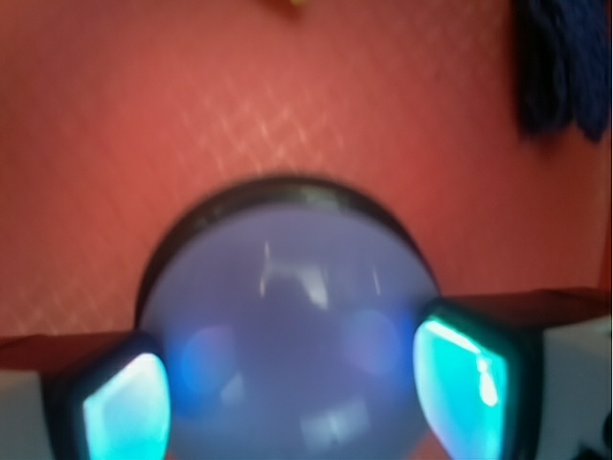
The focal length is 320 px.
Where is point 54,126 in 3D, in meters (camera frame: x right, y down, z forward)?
(-0.065, -0.030, 0.082)

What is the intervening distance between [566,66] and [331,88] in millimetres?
67

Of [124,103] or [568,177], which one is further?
[568,177]

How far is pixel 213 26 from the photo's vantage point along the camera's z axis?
85 millimetres

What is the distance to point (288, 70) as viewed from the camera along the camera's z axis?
0.089 m

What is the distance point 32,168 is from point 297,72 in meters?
0.079

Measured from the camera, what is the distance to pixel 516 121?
100mm

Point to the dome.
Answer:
(287, 336)

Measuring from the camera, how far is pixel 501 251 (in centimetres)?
10.3

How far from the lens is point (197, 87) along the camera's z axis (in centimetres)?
8.6

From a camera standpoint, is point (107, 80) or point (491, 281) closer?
point (107, 80)

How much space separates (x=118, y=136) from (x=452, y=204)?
0.102 m

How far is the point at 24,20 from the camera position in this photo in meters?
0.078

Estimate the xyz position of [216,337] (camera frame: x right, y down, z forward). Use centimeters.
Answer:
(-1.8, 2.5, 7.6)

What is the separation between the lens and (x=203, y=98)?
8.7cm

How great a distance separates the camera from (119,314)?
0.089m

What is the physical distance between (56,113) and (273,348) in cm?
8.6
